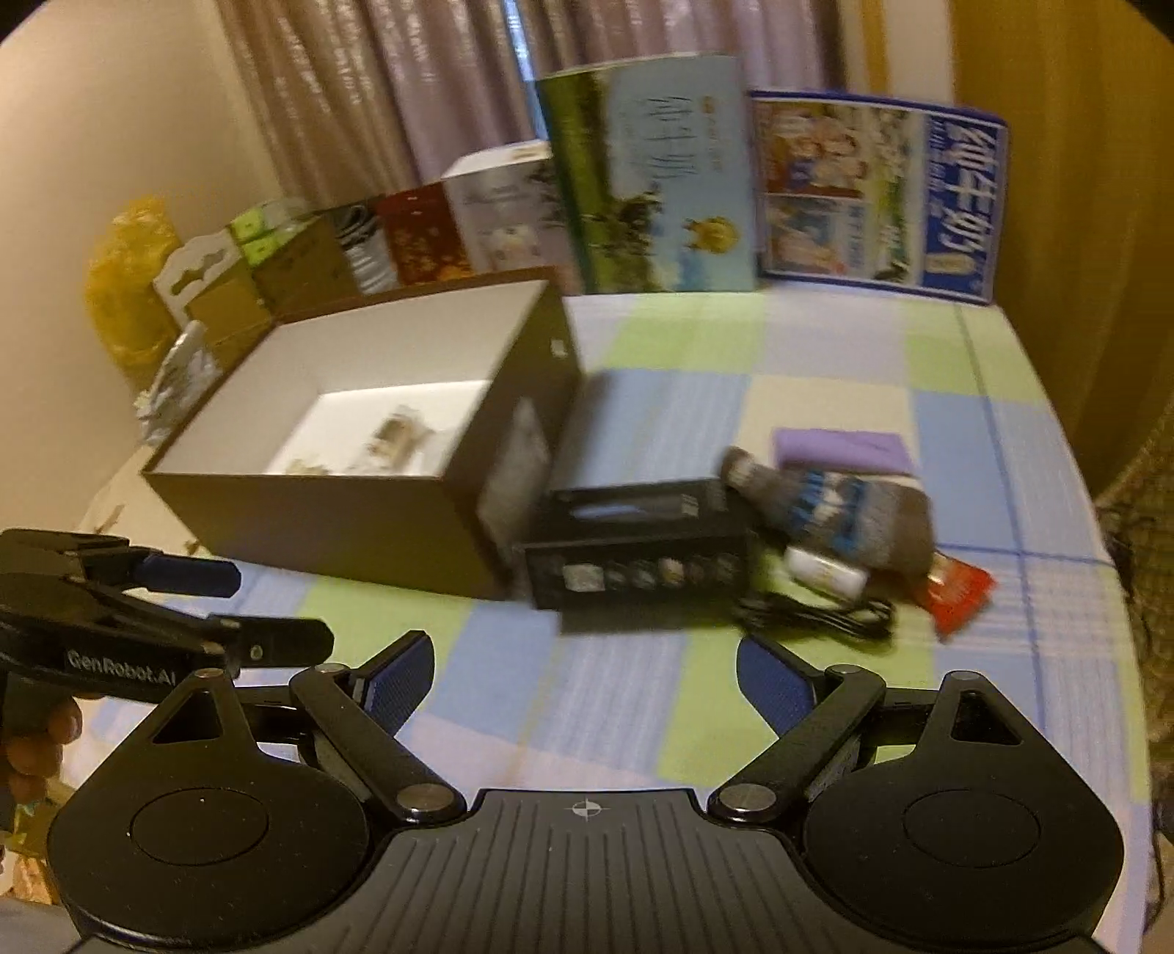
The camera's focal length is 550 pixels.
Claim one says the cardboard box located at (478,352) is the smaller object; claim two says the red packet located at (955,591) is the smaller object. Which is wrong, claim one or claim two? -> claim one
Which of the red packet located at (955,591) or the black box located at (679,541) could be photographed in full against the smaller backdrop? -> the red packet
